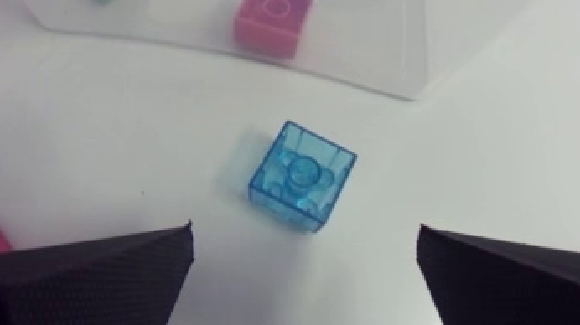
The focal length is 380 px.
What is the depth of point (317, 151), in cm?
14.8
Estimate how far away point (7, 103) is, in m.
0.154
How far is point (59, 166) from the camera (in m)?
0.147
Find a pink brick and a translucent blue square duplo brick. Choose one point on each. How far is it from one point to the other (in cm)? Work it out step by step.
Pink brick: at (275, 9), depth ≈ 14.8 cm
Translucent blue square duplo brick: at (300, 176), depth ≈ 14.4 cm
Difference in the image plane ≈ 6.8 cm
Depth difference = 14.8 - 14.4 = 0.4 cm
Straight-line distance = √(difference in the image plane² + depth difference²) = √(6.8² + 0.4²) = 6.8 cm
